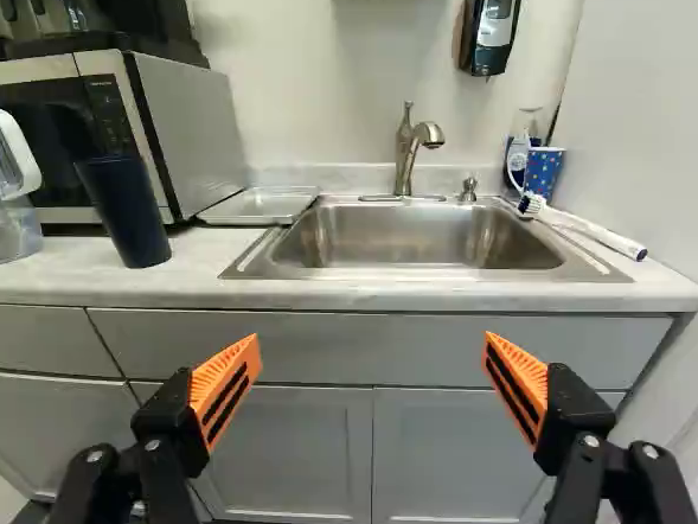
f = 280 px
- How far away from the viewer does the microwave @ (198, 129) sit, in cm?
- Around 68.0 cm.
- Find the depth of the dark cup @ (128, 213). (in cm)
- Around 46.3 cm.
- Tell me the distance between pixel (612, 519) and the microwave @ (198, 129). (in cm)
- Around 118.9 cm.
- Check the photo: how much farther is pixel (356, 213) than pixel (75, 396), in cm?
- Around 30.9 cm.
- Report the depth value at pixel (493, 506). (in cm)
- Around 58.8 cm.
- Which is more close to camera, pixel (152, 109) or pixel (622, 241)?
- Pixel (622, 241).
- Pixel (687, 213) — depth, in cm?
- Around 39.3 cm.
